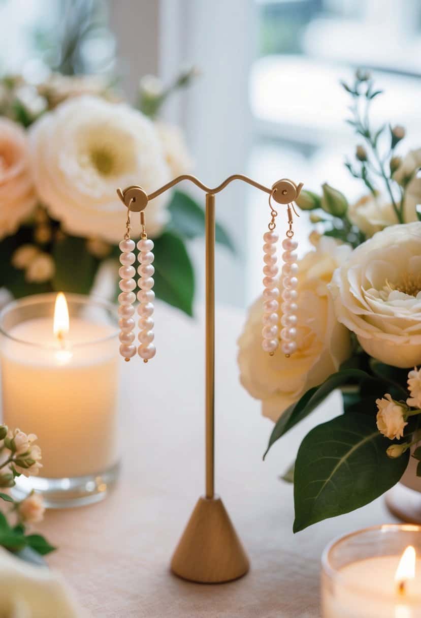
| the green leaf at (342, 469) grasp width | 3.8cm. |
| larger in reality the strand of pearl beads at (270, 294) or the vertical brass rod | The vertical brass rod. |
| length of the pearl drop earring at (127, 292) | 6.2cm. |
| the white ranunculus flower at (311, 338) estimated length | 8.5cm. |
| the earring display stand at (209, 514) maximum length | 17.6cm. |
